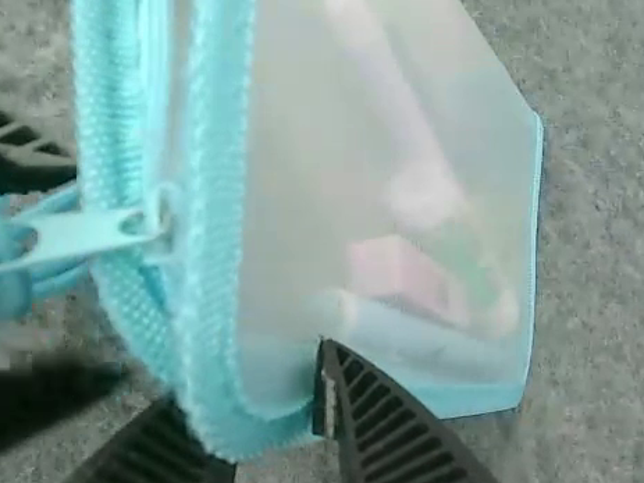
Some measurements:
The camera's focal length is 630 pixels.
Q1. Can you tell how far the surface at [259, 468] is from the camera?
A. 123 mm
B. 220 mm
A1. B.

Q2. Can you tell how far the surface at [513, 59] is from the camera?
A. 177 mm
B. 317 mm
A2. B.

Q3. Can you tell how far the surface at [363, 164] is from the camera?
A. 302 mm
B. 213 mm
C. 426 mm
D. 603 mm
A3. B.

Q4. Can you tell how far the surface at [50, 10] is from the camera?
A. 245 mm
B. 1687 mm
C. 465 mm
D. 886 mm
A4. A.

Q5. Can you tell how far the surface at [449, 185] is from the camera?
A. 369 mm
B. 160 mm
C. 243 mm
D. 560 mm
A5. C.

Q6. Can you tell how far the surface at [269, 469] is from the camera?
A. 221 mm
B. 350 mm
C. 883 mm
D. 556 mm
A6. A.

